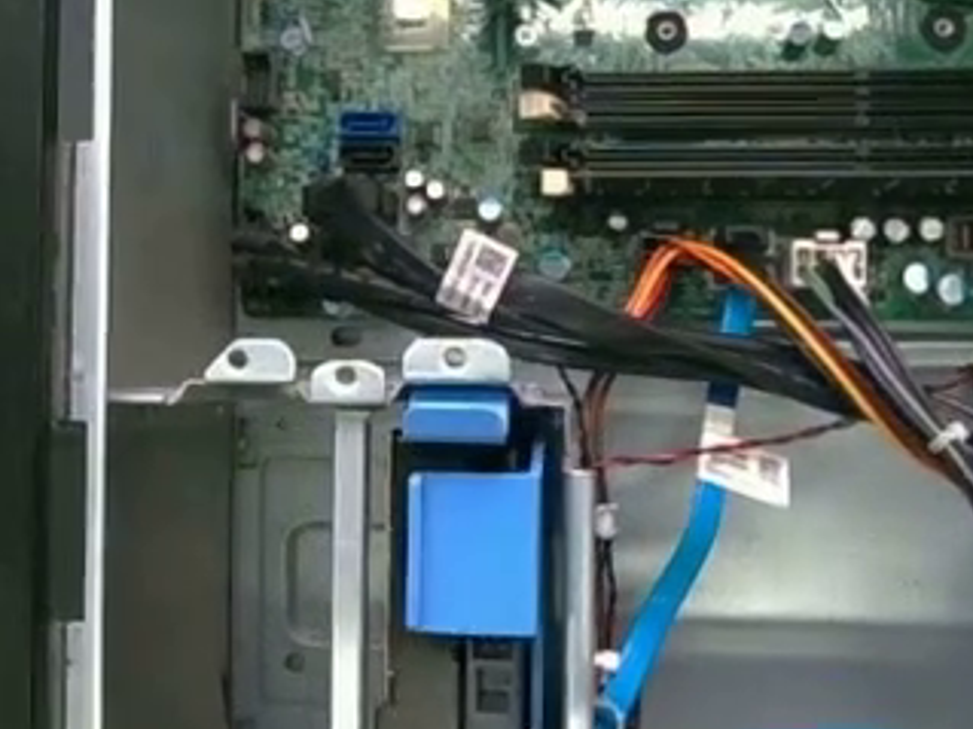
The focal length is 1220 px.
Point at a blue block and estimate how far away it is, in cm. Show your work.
Position in the image: (471, 523)
Endpoints: (474, 474), (474, 635)
Apparent size = 635 − 474 = 161 px
True size ≈ 2.6 cm
Depth = focal length × true size / apparent size = 1220 × 2.6 / 161 = 19.7 cm
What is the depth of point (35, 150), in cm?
18.7
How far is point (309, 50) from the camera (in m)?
0.343
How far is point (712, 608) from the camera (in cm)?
34.7
